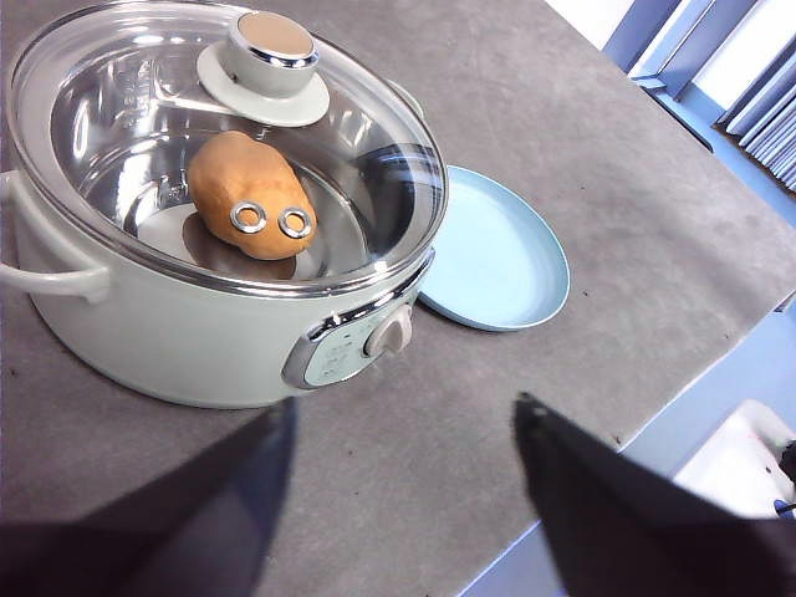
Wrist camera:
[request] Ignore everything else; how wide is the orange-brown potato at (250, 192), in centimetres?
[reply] Approximately 9.4 centimetres
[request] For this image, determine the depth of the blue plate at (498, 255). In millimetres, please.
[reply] Approximately 560 millimetres
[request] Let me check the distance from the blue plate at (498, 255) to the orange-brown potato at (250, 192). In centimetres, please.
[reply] Approximately 27.8 centimetres
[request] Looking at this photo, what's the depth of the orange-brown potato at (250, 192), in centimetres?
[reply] Approximately 35.7 centimetres
